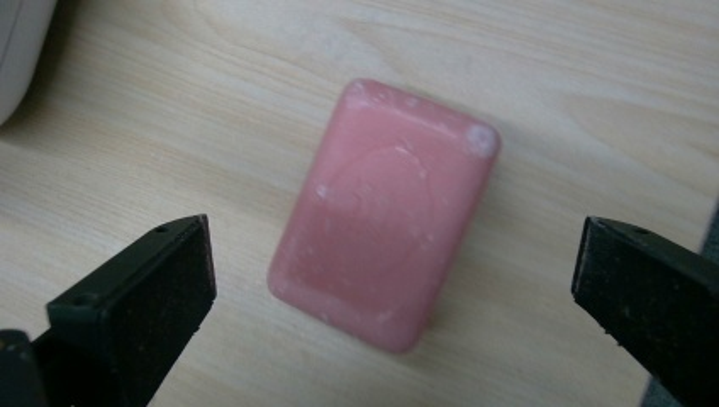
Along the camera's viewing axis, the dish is 5.2 in out.
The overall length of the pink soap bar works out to 2.9 in.
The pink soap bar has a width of 2.0 in.
